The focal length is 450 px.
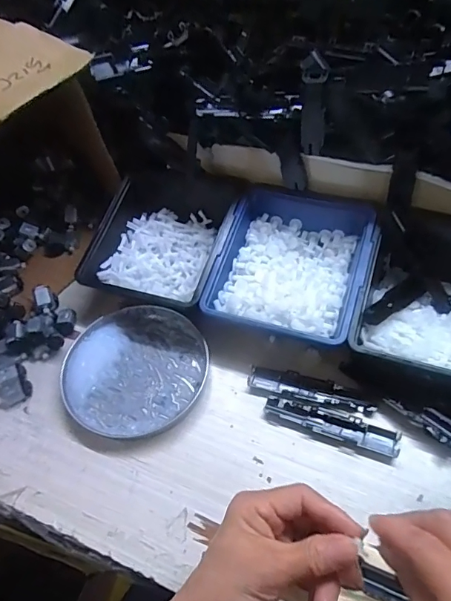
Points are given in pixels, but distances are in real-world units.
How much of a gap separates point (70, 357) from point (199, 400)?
0.141 metres

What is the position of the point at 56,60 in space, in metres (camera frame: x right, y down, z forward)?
(-0.159, -0.227, 0.422)

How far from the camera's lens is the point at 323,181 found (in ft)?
1.589

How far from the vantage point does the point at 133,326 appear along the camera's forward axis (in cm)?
49.0

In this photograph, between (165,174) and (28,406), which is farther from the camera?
(165,174)

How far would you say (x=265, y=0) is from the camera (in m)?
0.550

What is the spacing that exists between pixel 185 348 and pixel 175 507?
0.515 ft

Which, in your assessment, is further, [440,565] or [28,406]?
[28,406]

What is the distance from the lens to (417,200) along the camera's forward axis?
1.484 feet

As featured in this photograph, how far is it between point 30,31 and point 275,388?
0.430 metres

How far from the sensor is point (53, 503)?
389mm

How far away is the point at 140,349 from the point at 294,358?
16.1 cm

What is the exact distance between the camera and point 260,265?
0.482m

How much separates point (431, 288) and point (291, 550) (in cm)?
30.5

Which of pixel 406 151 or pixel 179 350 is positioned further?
pixel 179 350

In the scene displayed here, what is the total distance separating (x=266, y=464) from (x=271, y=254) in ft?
0.714

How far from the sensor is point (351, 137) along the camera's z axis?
0.435 metres

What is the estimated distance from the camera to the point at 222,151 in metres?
0.496

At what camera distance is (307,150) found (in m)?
0.454

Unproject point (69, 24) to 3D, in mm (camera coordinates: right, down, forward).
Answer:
(-184, -325, 528)

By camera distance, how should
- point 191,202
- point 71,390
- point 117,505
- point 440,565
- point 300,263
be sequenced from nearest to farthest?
1. point 440,565
2. point 117,505
3. point 71,390
4. point 300,263
5. point 191,202

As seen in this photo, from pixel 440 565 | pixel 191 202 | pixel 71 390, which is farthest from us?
pixel 191 202

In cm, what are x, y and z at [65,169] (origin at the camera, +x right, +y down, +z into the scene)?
(-20.8, -17.0, 58.1)
